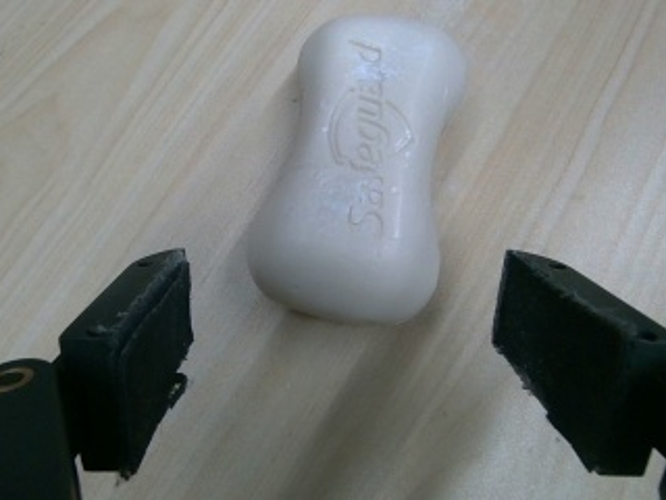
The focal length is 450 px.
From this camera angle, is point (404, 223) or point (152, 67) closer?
point (404, 223)

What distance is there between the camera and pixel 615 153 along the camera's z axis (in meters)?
0.15

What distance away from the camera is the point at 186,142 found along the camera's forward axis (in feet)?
0.50

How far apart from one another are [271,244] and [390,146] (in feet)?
0.13

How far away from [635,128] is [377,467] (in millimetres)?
133

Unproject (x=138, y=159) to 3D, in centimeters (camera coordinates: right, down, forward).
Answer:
(-6.7, -3.1, 15.0)

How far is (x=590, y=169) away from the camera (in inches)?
5.78

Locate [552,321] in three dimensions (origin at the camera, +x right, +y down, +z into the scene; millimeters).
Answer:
(39, 13, 84)

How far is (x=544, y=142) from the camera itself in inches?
5.89

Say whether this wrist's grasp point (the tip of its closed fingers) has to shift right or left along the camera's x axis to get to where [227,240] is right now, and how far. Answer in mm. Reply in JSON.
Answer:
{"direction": "left", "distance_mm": 36}

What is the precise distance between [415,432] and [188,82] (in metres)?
0.14

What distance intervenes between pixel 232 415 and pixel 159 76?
0.396 ft

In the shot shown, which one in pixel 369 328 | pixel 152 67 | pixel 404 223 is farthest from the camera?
pixel 152 67

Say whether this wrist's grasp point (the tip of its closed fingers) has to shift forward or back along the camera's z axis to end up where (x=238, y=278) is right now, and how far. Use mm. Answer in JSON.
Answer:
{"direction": "forward", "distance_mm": 25}

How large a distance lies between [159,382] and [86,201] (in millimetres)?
94

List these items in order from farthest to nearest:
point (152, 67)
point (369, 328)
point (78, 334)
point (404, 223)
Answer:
point (152, 67), point (369, 328), point (404, 223), point (78, 334)

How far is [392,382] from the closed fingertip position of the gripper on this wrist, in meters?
0.04

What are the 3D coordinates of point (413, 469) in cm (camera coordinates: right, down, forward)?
(2.1, 5.9, 12.3)

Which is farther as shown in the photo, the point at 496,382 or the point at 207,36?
the point at 207,36

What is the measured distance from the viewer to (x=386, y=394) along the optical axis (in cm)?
12.8

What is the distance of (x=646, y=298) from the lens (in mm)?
135

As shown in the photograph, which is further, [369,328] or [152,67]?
[152,67]

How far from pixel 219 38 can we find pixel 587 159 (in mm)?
133

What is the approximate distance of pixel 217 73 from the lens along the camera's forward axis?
0.523 ft

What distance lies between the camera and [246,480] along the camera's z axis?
122 millimetres

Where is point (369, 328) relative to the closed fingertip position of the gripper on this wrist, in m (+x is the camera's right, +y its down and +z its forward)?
(0.008, 0.016, 0.020)

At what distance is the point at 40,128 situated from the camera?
0.15 m
